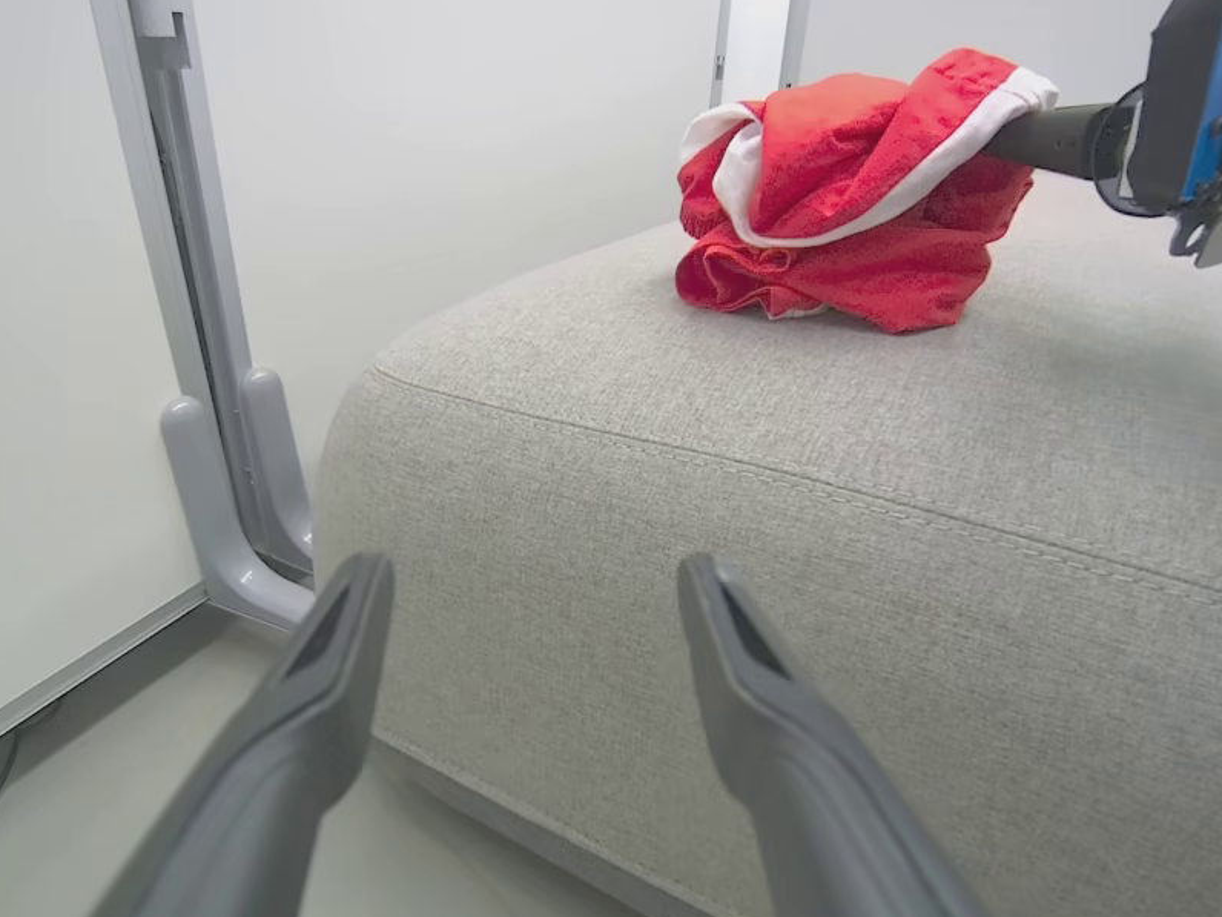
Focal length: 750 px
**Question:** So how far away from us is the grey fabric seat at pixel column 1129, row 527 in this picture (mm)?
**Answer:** Approximately 236 mm

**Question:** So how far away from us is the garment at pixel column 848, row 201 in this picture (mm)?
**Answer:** Approximately 300 mm

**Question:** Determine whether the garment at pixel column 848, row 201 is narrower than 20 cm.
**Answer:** Yes

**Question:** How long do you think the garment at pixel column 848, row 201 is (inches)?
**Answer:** Approximately 5.9 in

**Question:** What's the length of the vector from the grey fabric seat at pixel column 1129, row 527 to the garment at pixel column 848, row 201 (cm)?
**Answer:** Approximately 16.1 cm

